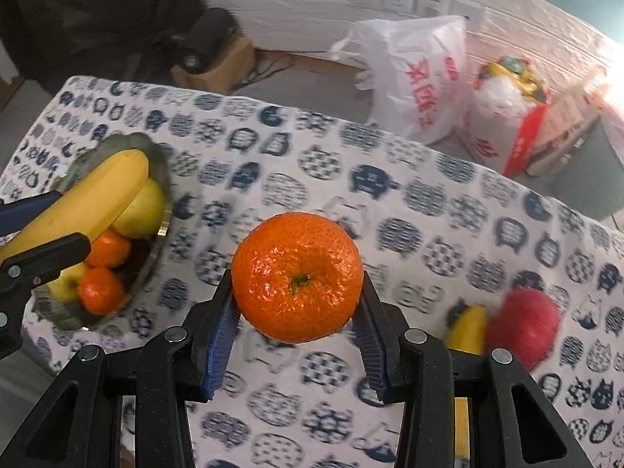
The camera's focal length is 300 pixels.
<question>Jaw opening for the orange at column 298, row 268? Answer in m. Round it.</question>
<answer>Something like 0.04 meters.</answer>
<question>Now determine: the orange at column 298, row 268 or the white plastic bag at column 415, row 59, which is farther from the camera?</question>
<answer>The white plastic bag is more distant.</answer>
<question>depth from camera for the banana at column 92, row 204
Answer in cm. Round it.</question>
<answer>Depth: 14 centimeters.</answer>
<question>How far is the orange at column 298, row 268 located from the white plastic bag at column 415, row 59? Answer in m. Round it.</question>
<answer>Estimated: 0.62 meters.</answer>
